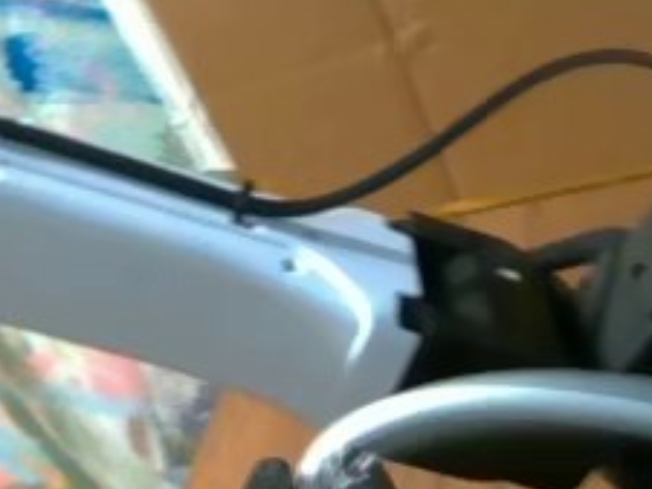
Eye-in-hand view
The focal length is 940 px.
### Is the distance from the camera to the spot at pixel <531, 157> smaller than the distance from the camera to the spot at pixel <418, 371>? (Y/N)
N.

### Is the distance from the camera to the spot at pixel <184, 117> smaller than the distance from the camera to the spot at pixel <572, 33>? (Y/N)
N.

### Is the distance from the camera to the spot at pixel <421, 264> smaller than the distance from the camera to the spot at pixel <592, 206>? (Y/N)
Y.

### So how far away from us is the spot at pixel <604, 1> in this picture?
74.0 cm.

